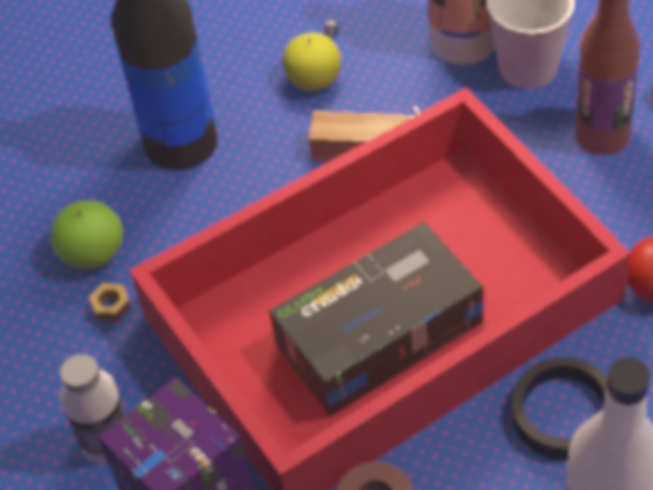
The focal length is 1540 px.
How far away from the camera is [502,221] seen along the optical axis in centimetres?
153.7

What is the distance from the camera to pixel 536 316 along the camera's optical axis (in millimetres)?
1387

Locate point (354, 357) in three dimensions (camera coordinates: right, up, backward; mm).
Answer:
(26, -100, -1384)

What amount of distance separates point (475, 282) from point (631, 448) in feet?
1.10

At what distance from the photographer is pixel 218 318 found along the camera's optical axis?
4.908 ft

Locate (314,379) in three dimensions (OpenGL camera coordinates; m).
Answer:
(-0.010, -0.121, -1.404)

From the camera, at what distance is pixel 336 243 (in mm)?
1537

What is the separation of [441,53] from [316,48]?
0.14 metres

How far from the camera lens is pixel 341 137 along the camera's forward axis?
5.168ft

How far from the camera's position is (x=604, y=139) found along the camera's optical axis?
1.56 metres

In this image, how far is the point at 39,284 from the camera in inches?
60.71

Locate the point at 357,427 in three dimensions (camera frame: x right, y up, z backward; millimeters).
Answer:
(27, -156, -1331)

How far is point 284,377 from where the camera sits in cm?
145.0

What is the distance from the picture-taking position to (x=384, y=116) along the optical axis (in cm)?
158.7
